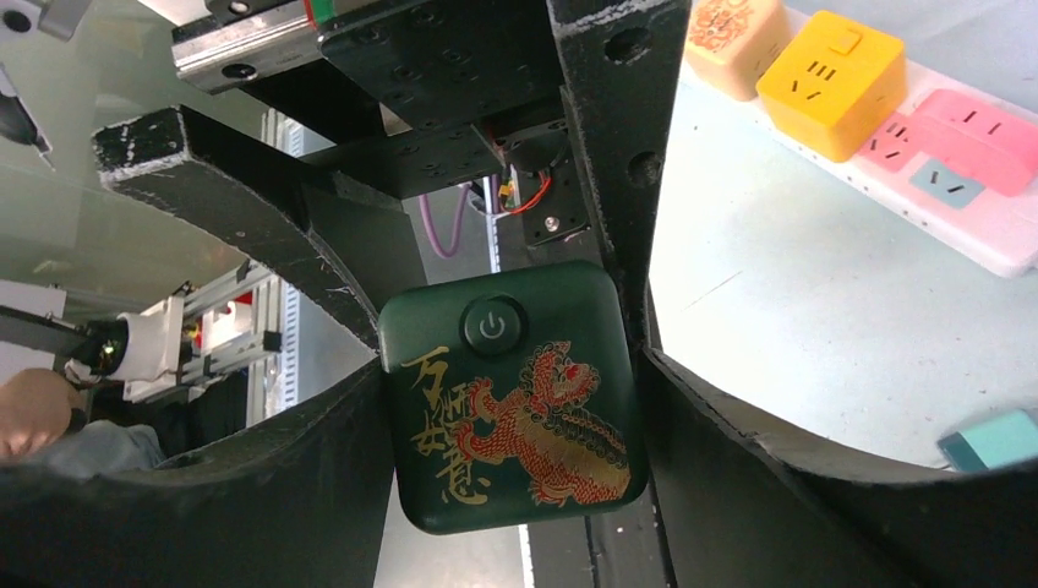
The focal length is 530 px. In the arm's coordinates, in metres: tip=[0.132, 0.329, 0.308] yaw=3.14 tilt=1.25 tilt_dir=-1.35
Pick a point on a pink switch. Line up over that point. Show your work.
Pink switch: at (982, 140)
Going straight down, the gripper lands at: (521, 356)
Error right in the picture: about 0.150 m
Error up in the picture: about 0.127 m
Picture right, in the arm's axes = (cos(yaw), sin(yaw)) = (cos(3.14), sin(3.14)) = (-1.000, 0.002)
Picture up, in the arm's axes = (-sin(yaw), cos(yaw)) = (-0.002, -1.000)
Move = error right * picture right + error up * picture up = 0.150 * (-1.000, 0.002) + 0.127 * (-0.002, -1.000) = (-0.150, -0.127) m
Target = tip + move = (0.132, 0.329) + (-0.150, -0.127) = (-0.018, 0.202) m
Length of the move = sqrt((-0.150)^2 + (-0.127)^2) = 0.197 m
Already lined up (within 0.02 m)? 0.197 >= 0.02, so no
